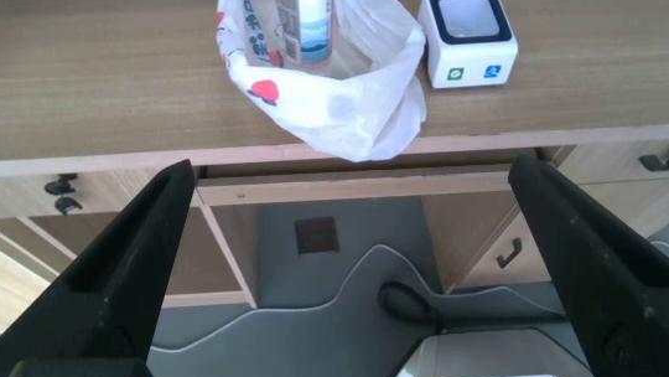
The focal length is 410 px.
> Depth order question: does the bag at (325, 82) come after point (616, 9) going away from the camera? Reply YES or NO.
NO
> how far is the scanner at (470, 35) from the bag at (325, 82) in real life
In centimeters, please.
20.1cm
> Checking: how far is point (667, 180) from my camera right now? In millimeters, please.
618mm
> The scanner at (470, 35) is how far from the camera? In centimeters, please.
46.8cm
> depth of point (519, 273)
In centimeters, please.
92.4cm
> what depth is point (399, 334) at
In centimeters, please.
99.8cm
